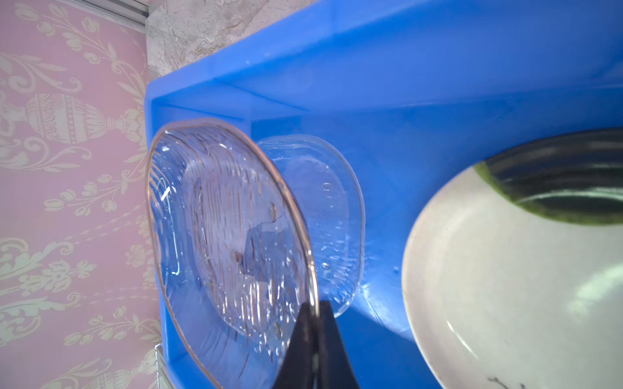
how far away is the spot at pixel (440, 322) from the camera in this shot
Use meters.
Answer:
That's 0.131 meters.
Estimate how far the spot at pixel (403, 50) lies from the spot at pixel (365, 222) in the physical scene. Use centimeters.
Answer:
11.6 centimeters or so.
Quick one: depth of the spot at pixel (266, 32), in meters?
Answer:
About 0.087 meters from the camera.
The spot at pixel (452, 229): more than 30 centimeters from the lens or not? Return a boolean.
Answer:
false
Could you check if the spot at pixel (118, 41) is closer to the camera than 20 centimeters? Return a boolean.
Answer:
false
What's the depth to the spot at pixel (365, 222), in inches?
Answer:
6.6 inches, roughly.
